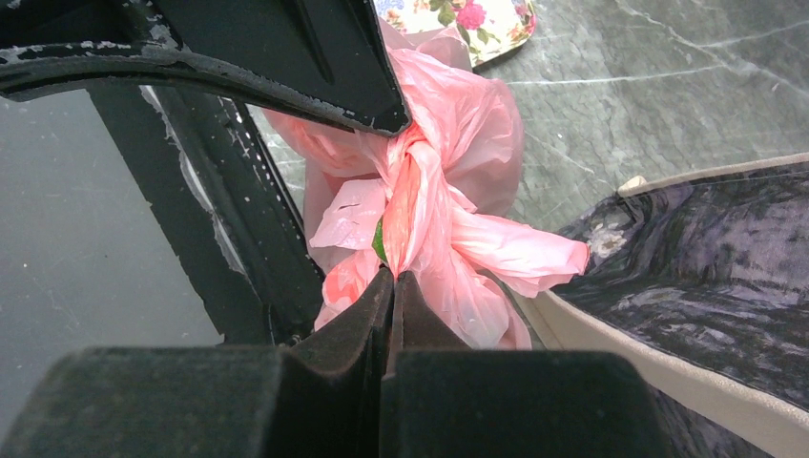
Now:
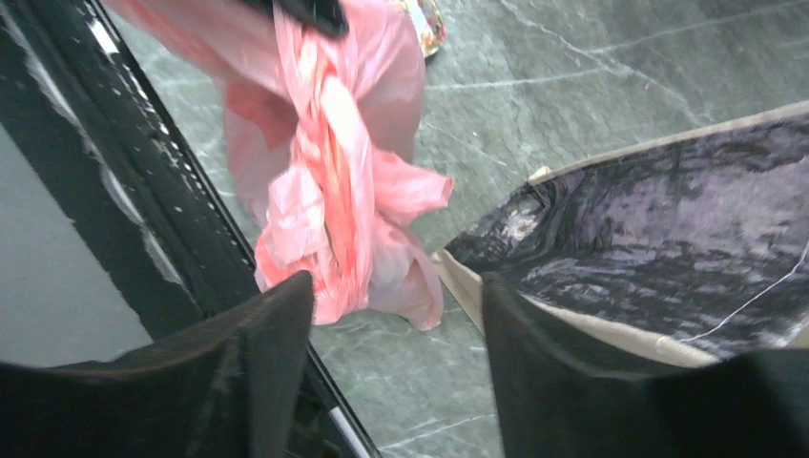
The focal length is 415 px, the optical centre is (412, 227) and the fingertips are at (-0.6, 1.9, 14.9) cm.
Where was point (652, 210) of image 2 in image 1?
[794, 241]
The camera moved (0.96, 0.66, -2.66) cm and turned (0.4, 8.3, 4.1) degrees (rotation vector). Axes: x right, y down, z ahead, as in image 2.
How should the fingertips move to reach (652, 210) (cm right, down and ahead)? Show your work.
In image 1: (794, 241)
Lens distortion: small
With the camera's turn undone = (794, 241) rotated by (-0.4, -8.3, -4.1) degrees = (696, 220)
Shift in x = 696 − 652 = 44 px
Pixels from centre = 696 − 412 = 284 px
Depth = (focal length × move right − pixels from centre × move ahead) / shift = (415 × 0.96 − 284 × (-2.66)) / 44 = (398.4 − (-755.44)) / 44 = 1153.84 / 44 = 26.2 cm
Right of the camera = (x − centre x) × depth / focal length = (652 − 412) × 26.2 / 415 = 15.2 cm
Down from the camera = (y − centre y) × depth / focal length = (210 − 227) × 26.2 / 415 = -1.1 cm
Offset = (right, down, depth) − fingertips = (15.2, -1.1, 26.2) − (-0.6, 1.9, 14.9) = (15.8, -3.0, 11.3) cm
Would closing now pinch that exact spot? no
